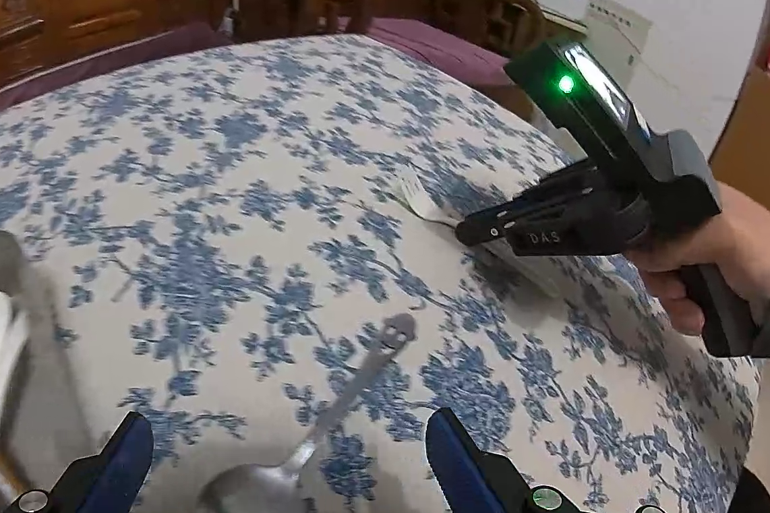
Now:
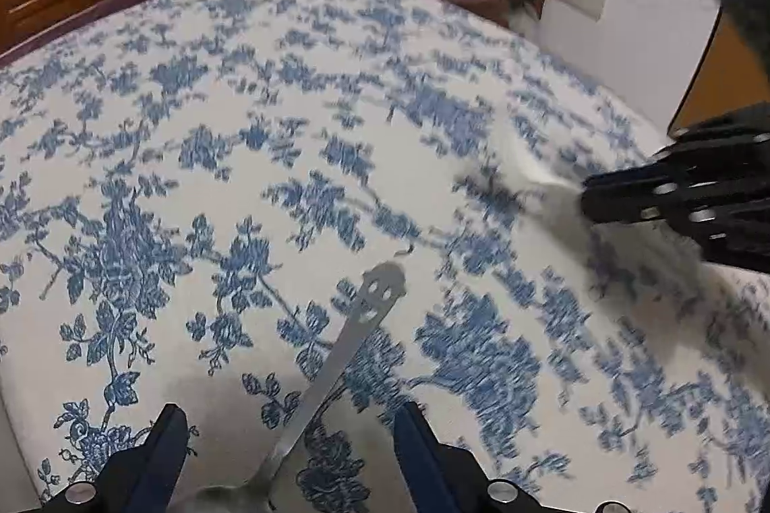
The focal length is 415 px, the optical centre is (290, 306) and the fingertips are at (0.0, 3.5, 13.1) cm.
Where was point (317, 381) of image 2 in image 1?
[342, 395]
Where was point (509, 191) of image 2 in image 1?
[506, 268]
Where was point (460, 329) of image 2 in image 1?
[454, 370]
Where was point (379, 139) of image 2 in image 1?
[406, 215]
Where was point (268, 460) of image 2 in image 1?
[299, 449]
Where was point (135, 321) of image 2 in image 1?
[199, 331]
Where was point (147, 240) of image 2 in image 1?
[212, 269]
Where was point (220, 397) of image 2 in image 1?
[265, 398]
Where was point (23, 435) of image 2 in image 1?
[87, 409]
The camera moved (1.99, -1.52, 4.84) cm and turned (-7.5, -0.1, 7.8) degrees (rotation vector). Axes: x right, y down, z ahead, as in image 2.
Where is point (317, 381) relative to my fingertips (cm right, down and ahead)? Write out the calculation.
Same point in image 1: (342, 395)
Lens distortion: small
Without the rotation = (342, 395) rotated by (7.5, 0.1, -7.8) degrees = (350, 332)
Parallax in y = 332 - 381 = -49 px
Pixels from centre = 332 - 306 = 26 px
Depth = (focal length * move down - pixels from centre * move ahead) / parallax = (415 * (-1.52) - 26 * 4.84) / (-49) = (-630.8 - 125.84) / (-49) = -756.64 / (-49) = 15.4 cm
Right of the camera = (x - centre x) * depth / focal length = (317 - 290) * 15.4 / 415 = 1.0 cm
Down from the camera = (y - centre y) * depth / focal length = (381 - 306) * 15.4 / 415 = 2.8 cm
From the fingertips = (right, down, depth) - fingertips = (1.0, 2.8, 15.4) - (0.0, 3.5, 13.1) = (1.0, -0.7, 2.3) cm
Is that point where the fingertips would close? no
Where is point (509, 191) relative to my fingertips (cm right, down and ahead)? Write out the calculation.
Same point in image 1: (506, 268)
Lens distortion: too large to triangulate
Depth by eye: about 21.2 cm
Right of the camera: about 12.8 cm
Down from the camera: about -6.7 cm
From the fingertips = (right, down, depth) - fingertips = (12.8, -6.7, 21.2) - (0.0, 3.5, 13.1) = (12.8, -10.2, 8.1) cm
Is that point where the fingertips would close? no
